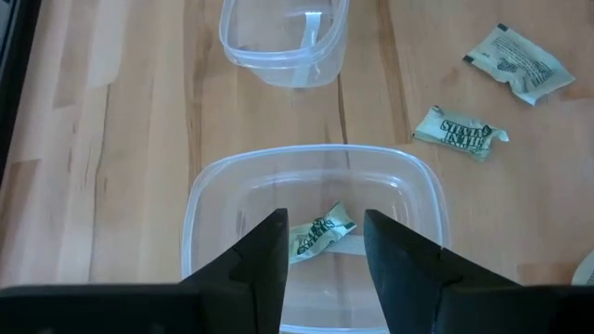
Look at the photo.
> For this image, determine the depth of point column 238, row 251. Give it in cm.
~7.2 centimeters
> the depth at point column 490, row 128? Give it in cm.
~18.0 centimeters
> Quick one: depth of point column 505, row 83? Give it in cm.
~19.1 centimeters
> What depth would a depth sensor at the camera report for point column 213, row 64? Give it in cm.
~26.6 centimeters
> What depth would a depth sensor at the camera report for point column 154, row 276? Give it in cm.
~23.2 centimeters
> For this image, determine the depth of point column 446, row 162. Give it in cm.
~19.1 centimeters
